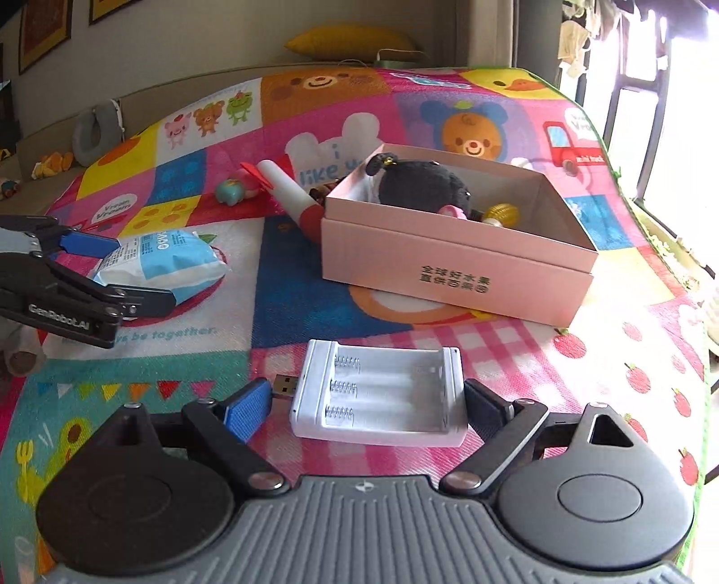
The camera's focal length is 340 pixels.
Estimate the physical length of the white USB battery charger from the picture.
63 millimeters.

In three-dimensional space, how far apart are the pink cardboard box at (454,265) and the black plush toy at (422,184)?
Roughly 106 millimeters.

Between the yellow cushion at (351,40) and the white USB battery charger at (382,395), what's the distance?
Looks like 1087 millimeters.

